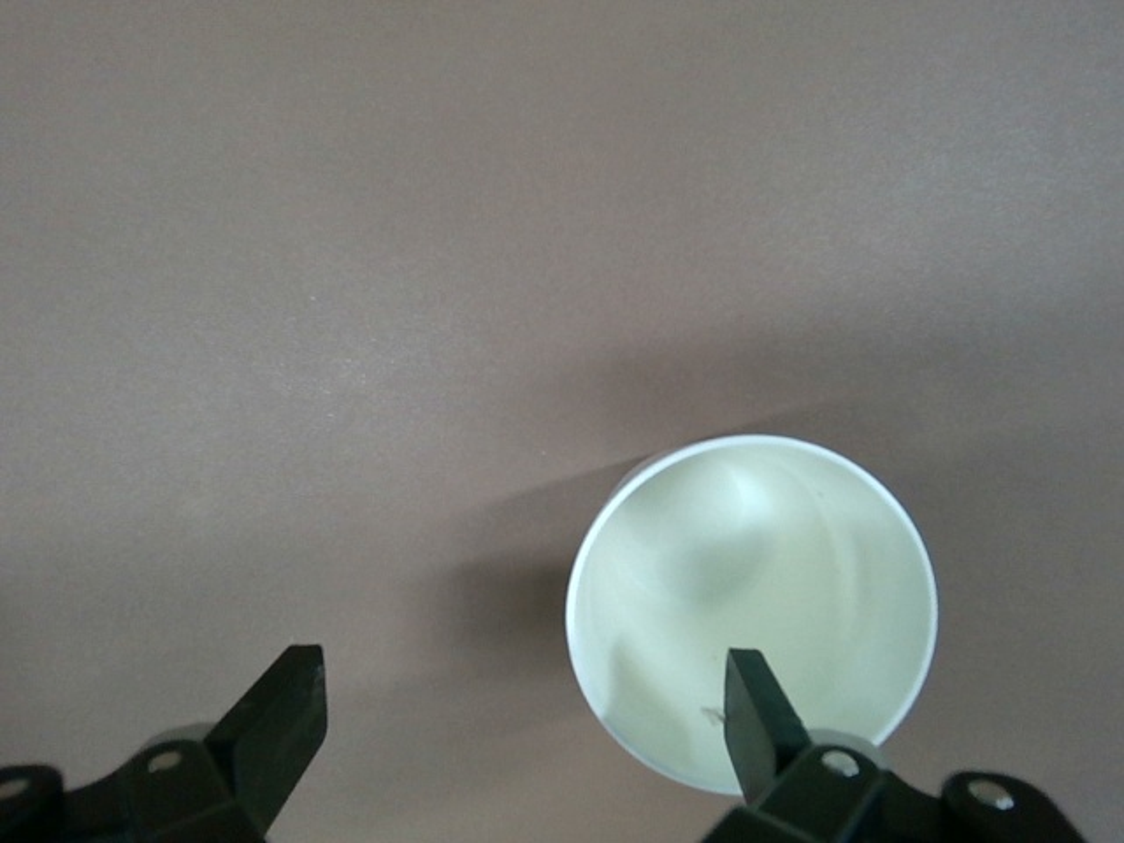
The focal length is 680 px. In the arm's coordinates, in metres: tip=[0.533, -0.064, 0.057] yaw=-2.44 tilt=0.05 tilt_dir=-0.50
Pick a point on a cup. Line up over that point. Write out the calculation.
Cup: at (756, 543)
Where the gripper would land: (540, 609)
Offset right in the image ≈ 0.070 m
Offset up in the image ≈ 0.022 m
Image right, in the arm's axes = (cos(yaw), sin(yaw)) = (cos(-2.44), sin(-2.44)) = (-0.764, -0.645)
Image up, in the arm's axes = (-sin(yaw), cos(yaw)) = (0.645, -0.764)
Move = offset right · image right + offset up · image up = 0.070 · (-0.764, -0.645) + 0.022 · (0.645, -0.764) = (-0.039, -0.062) m
Target = tip + move = (0.533, -0.064) + (-0.039, -0.062) = (0.494, -0.126) m
Length of the move = √((-0.039)² + (-0.062)²) = 0.073 m
Lined up before the move (within 0.02 m)? 0.073 ≥ 0.02, so no
